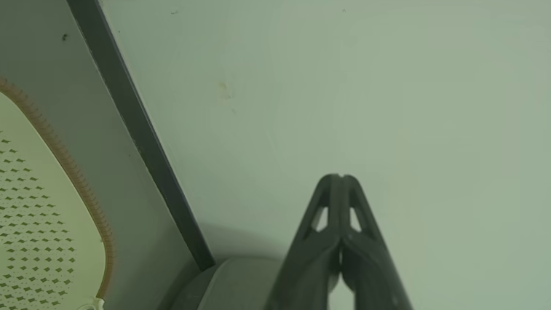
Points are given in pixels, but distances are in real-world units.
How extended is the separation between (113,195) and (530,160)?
0.48m

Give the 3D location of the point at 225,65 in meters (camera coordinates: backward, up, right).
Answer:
(-0.394, 0.096, -0.051)

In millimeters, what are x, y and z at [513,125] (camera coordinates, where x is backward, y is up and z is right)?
(-304, 29, 228)

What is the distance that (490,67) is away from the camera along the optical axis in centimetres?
29.2

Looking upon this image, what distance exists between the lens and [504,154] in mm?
319

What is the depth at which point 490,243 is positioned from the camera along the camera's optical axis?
14.41 inches

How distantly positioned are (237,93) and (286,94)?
5.8 centimetres

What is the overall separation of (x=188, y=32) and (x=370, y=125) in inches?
8.44

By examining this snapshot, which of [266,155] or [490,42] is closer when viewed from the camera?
[490,42]

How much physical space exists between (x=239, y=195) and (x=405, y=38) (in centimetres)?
28.4

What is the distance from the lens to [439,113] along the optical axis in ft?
1.07

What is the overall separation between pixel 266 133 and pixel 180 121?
0.11 meters

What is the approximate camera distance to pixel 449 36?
11.61 inches

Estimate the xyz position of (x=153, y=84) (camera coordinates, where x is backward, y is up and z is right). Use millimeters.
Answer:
(-441, 82, -140)

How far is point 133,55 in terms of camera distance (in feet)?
1.42

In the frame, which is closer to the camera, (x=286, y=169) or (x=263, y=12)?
(x=263, y=12)

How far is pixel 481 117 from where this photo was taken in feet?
1.03

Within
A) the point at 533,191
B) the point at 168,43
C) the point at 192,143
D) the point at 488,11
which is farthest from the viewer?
the point at 192,143

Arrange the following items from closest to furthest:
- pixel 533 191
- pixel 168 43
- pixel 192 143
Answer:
pixel 533 191 < pixel 168 43 < pixel 192 143

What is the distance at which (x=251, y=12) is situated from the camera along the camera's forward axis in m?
0.35

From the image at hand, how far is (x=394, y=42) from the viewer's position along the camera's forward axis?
0.32 meters

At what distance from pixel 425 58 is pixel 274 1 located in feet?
0.50

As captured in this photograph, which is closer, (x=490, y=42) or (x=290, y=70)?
(x=490, y=42)
